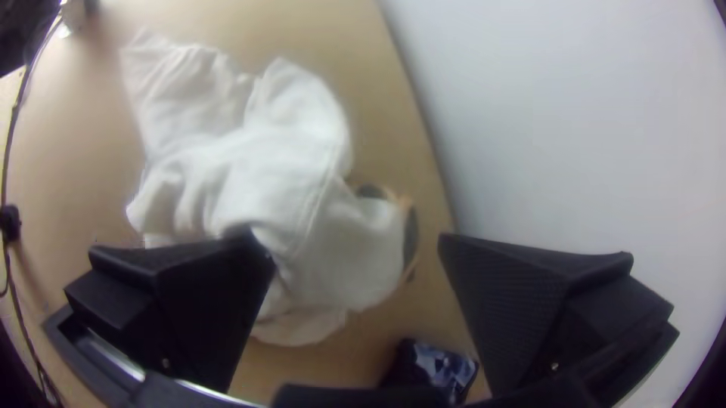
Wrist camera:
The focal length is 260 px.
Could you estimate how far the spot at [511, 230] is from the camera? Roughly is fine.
53 cm
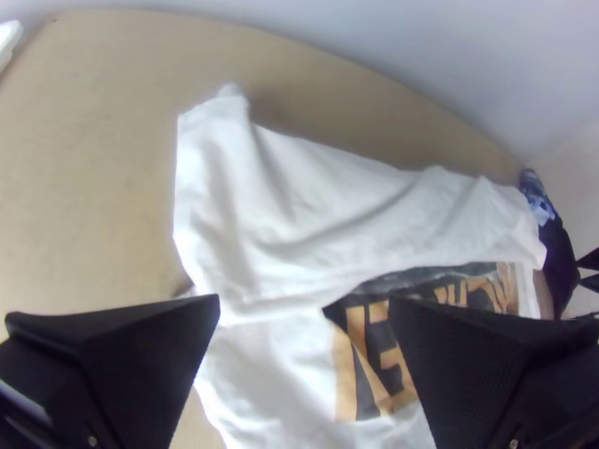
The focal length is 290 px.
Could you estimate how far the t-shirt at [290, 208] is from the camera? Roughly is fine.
19 cm
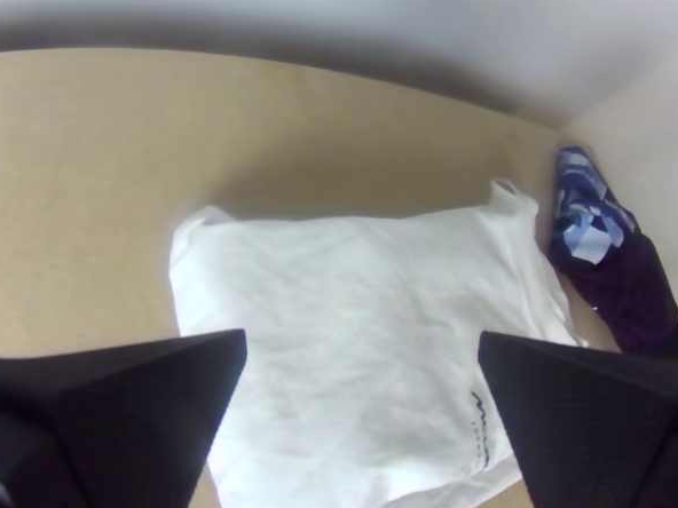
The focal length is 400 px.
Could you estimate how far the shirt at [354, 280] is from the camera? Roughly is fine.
21 cm
